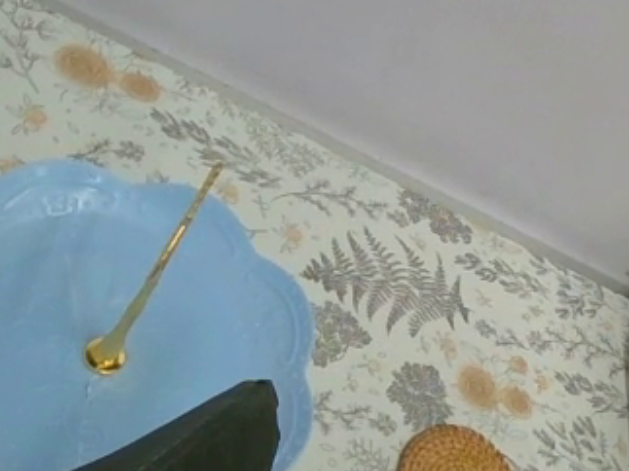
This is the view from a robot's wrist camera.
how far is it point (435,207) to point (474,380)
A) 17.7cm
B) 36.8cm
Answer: A) 17.7cm
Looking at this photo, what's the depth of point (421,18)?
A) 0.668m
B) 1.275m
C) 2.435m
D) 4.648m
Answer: A) 0.668m
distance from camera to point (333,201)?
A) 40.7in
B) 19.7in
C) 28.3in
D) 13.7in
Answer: C) 28.3in
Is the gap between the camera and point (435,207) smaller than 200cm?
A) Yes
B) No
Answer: A) Yes
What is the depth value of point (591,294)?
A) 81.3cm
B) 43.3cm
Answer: A) 81.3cm
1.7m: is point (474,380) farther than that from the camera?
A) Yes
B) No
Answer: B) No
